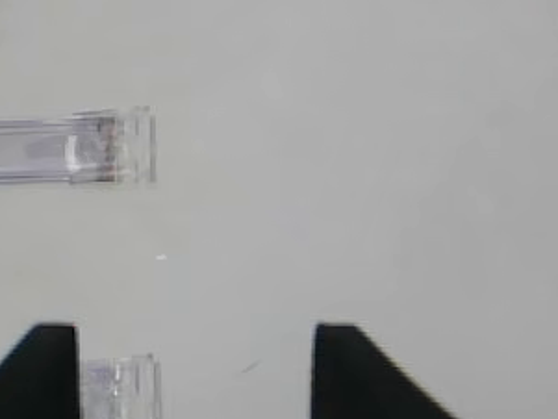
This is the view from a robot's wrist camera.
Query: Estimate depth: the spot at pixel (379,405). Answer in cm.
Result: About 9.6 cm.
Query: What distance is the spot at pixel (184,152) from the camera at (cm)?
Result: The spot at pixel (184,152) sits about 40.4 cm away.
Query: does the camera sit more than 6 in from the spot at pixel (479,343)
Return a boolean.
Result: True
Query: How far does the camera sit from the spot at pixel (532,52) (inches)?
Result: Approximately 17.9 in.
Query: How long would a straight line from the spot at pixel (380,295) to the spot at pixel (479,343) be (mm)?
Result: I'd say 41 mm.
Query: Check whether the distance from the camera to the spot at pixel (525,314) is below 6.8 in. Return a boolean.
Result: False
